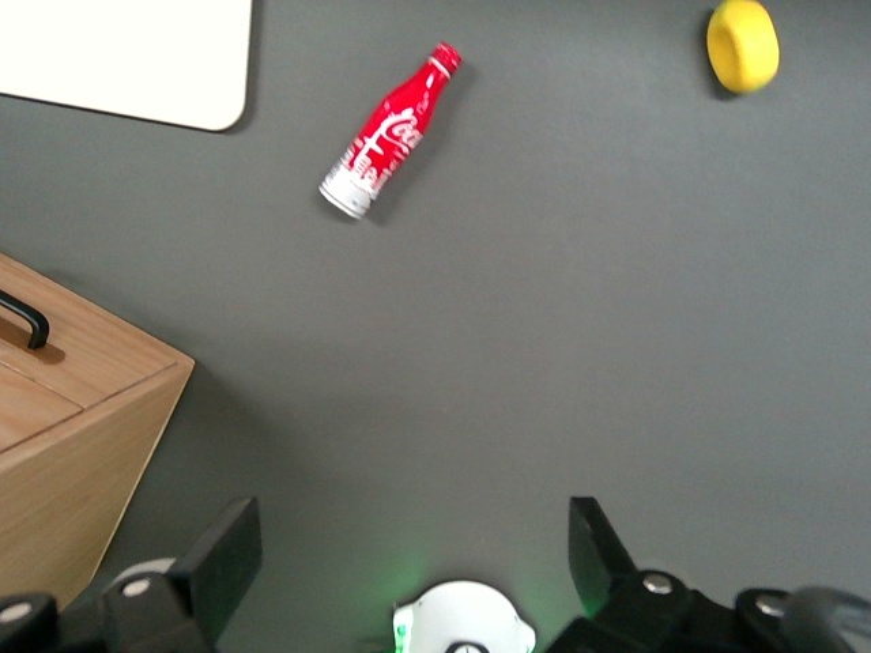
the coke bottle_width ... 5.3 centimeters
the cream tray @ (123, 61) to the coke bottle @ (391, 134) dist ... 30.0 centimeters
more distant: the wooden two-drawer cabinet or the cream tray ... the cream tray
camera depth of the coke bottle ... 50.3 centimeters
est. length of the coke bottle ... 18.9 centimeters
